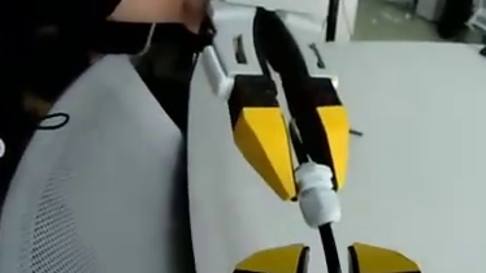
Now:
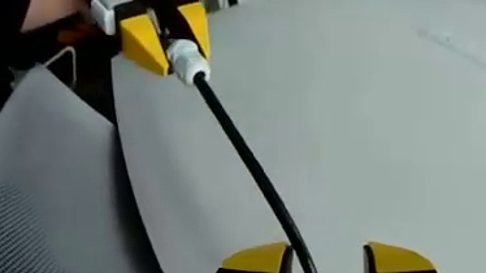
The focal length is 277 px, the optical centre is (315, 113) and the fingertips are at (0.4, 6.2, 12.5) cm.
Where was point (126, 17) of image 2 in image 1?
[250, 104]
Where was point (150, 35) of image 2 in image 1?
[277, 141]
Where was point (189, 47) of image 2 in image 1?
[323, 178]
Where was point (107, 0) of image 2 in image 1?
[227, 60]
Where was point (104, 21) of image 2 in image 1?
[218, 87]
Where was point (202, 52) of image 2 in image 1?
[335, 184]
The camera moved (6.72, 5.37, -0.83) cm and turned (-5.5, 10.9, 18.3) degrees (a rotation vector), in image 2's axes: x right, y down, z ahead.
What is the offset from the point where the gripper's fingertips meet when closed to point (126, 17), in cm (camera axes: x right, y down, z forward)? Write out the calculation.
In image 1: (250, 104)
Lens distortion: too large to triangulate
Estimated depth ≈ 14.2 cm
Right of the camera ≈ -12.4 cm
Down from the camera ≈ -6.3 cm
Offset = (right, down, depth) − fingertips = (-12.4, -6.3, 14.2) − (0.4, 6.2, 12.5) = (-12.8, -12.5, 1.7) cm
Between the fingers? no
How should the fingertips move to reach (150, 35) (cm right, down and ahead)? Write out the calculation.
In image 1: (277, 141)
Lens distortion: too large to triangulate
Estimated depth ≈ 14.3 cm
Right of the camera ≈ -10.2 cm
Down from the camera ≈ -4.8 cm
Offset = (right, down, depth) − fingertips = (-10.2, -4.8, 14.3) − (0.4, 6.2, 12.5) = (-10.6, -11.0, 1.8) cm
Between the fingers? no
